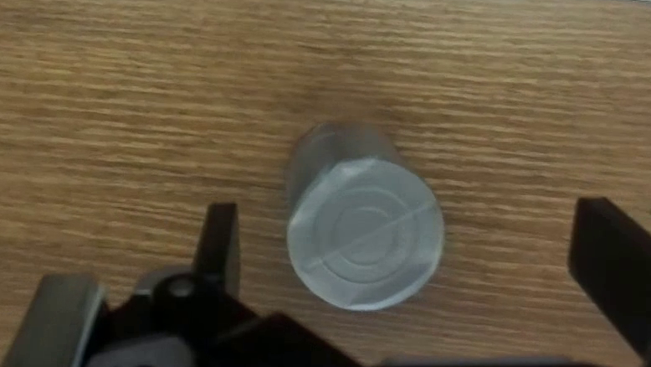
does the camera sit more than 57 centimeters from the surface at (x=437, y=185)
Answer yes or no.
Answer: No
